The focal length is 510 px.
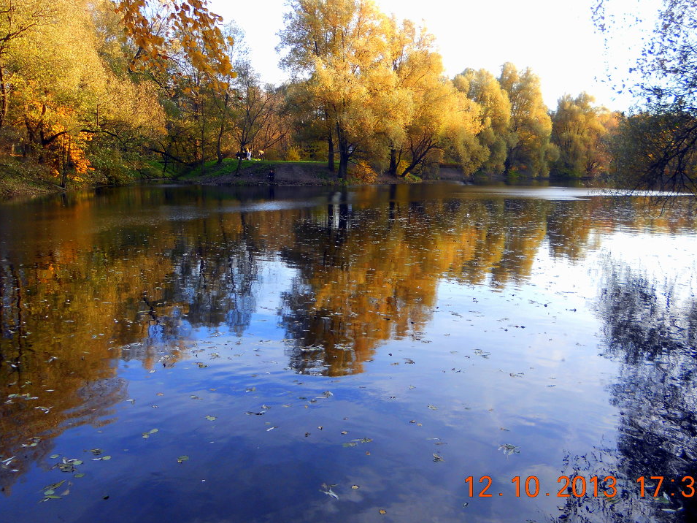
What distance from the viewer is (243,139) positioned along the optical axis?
5943 cm

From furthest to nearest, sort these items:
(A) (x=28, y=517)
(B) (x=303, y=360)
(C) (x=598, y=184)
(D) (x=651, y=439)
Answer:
(C) (x=598, y=184) > (B) (x=303, y=360) > (D) (x=651, y=439) > (A) (x=28, y=517)

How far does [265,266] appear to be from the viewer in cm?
1453

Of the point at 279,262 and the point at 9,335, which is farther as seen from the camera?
the point at 279,262

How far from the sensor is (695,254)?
16.8 meters

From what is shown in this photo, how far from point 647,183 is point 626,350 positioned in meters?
10.7

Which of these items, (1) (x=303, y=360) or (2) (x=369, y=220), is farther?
(2) (x=369, y=220)

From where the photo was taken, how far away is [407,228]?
74.3ft

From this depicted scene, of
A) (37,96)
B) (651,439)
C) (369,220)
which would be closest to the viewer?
(651,439)

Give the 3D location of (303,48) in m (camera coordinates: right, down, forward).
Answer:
(-4.58, -21.57, 51.46)

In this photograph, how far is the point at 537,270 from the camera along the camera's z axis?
1459cm

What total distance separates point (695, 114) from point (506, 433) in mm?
13643

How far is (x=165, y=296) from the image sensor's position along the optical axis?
36.9ft

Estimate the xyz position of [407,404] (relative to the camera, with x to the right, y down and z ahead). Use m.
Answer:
(0.76, 1.83, 6.56)

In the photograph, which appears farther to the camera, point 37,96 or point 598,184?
point 598,184

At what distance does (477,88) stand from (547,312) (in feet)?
224

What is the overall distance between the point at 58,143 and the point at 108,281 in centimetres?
3210

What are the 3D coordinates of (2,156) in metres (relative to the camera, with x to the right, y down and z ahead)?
(-23.31, -7.07, 34.60)

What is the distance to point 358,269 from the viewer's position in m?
14.3

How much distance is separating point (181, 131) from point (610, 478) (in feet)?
199

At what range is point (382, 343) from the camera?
865 centimetres

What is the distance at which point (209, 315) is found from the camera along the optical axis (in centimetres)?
1002

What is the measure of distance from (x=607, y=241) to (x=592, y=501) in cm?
1736
